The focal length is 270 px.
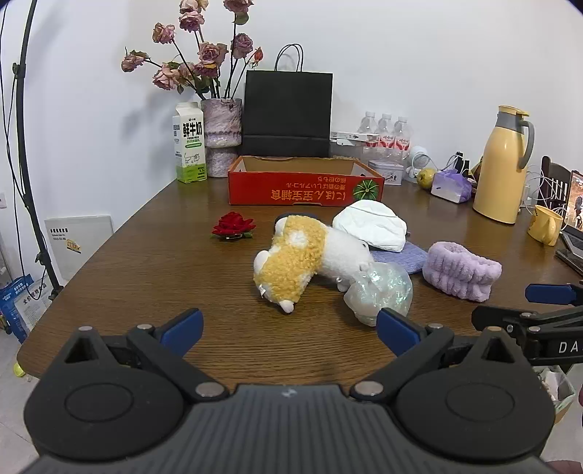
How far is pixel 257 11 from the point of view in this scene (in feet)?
2.098

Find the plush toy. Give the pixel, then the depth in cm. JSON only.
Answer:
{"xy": [302, 259], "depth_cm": 26.9}

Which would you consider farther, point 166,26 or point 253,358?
point 166,26

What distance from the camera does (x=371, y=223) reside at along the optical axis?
1.290 ft

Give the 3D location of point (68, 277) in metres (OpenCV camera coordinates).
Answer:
(-1.080, 0.167, 0.994)

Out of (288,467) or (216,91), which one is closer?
(288,467)

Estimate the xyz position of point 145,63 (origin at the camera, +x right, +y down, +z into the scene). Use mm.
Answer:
(-491, -609, 678)

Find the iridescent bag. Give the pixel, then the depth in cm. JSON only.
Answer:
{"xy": [381, 287], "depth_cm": 22.6}

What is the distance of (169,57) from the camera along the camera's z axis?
682 mm

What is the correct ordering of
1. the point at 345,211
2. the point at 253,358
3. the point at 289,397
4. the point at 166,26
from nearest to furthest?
1. the point at 289,397
2. the point at 253,358
3. the point at 345,211
4. the point at 166,26

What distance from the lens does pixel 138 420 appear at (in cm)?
4.2

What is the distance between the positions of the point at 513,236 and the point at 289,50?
2.731 ft

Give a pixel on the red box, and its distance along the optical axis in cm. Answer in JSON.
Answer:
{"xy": [305, 189], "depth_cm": 53.9}

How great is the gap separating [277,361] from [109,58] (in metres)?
1.077

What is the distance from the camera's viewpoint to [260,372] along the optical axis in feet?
0.657

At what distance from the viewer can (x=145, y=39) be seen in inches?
24.94

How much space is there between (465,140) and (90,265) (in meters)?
1.221

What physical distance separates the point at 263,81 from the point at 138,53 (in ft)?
1.242

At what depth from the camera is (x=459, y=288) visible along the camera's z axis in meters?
0.278

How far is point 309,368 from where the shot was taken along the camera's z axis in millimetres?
205
